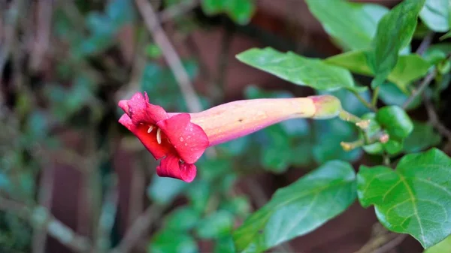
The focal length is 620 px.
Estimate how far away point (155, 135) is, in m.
0.20
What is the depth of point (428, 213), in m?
0.19
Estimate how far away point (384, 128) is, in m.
0.23
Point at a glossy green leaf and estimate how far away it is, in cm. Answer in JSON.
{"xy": [298, 68], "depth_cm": 21.8}
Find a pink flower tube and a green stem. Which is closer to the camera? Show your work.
Pink flower tube: at (210, 125), depth ≈ 20.2 cm
Green stem: at (420, 88), depth ≈ 24.0 cm
Compare the depths: 20.2 < 24.0
Answer: pink flower tube
